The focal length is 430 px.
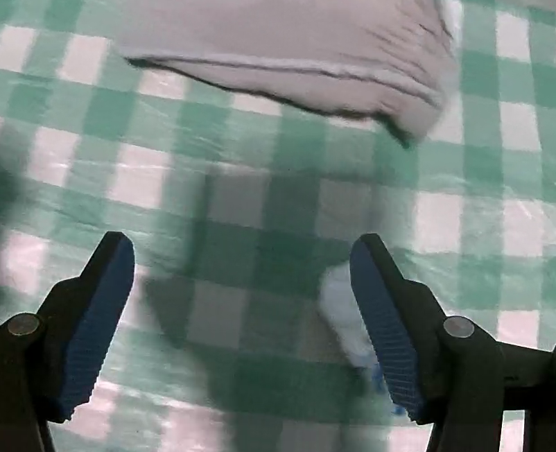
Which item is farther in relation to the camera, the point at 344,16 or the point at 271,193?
the point at 271,193

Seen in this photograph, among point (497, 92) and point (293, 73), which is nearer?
point (293, 73)

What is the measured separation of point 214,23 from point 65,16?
120 millimetres

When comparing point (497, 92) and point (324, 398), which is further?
point (497, 92)

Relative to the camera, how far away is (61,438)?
198 mm

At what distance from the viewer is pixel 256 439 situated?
0.688 ft

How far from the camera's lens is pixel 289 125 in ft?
0.827

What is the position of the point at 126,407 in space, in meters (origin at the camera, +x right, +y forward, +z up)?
(-0.078, 0.208, -0.103)

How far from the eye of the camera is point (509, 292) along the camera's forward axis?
0.235 m

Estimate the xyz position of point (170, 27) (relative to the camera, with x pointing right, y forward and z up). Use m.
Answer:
(-0.062, 0.225, 0.115)

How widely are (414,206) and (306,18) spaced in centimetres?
12.6

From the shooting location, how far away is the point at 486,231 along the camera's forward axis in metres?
0.244

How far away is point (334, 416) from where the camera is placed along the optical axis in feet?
0.710

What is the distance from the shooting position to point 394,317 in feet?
0.291

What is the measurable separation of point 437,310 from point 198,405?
0.165 metres

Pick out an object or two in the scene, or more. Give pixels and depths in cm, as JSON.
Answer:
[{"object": "grey soft pouch", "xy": [289, 41], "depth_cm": 21.2}]

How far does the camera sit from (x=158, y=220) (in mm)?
236

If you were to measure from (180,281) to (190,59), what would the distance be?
12.7 centimetres
